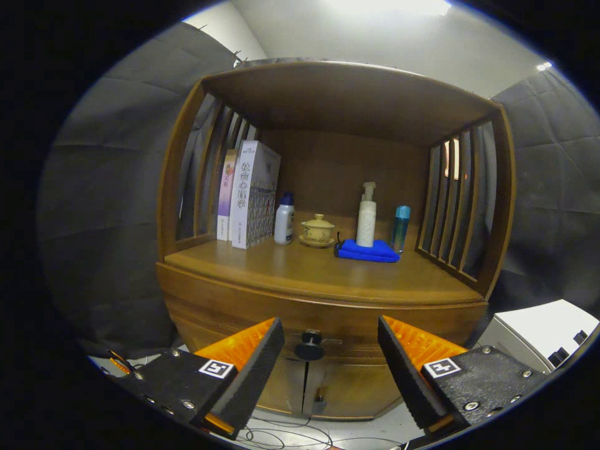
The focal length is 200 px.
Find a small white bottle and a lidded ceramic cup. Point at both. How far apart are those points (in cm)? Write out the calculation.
Small white bottle: pixel (283, 219), depth ≈ 45.0 cm
Lidded ceramic cup: pixel (318, 230), depth ≈ 46.4 cm
Difference across the image ≈ 8.4 cm
Depth difference = 46.4 − 45.0 = 1.4 cm
Straight-line distance = √(difference across the image² + depth difference²) = √(8.4² + 1.4²) = 8.5 cm
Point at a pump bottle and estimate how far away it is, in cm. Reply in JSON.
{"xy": [366, 215], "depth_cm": 49.4}
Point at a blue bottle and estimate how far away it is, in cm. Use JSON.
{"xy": [400, 227], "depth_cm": 48.4}
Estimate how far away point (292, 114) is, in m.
0.42
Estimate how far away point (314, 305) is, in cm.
24.1
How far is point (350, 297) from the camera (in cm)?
25.0
